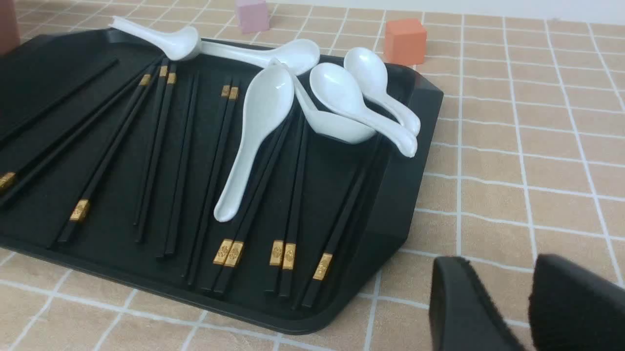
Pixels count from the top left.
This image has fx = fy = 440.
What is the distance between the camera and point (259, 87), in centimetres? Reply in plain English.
Along the camera's viewing axis, point (259, 87) is 39.5 centimetres out.

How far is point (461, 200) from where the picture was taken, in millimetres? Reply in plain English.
Point (461, 200) lies at roughly 323 millimetres from the camera.

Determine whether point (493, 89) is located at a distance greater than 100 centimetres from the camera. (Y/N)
N.

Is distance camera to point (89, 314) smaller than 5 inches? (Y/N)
N.

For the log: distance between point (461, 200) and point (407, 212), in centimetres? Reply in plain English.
Measured in 3D, the distance from point (461, 200) to point (407, 212) is 6.4 centimetres.

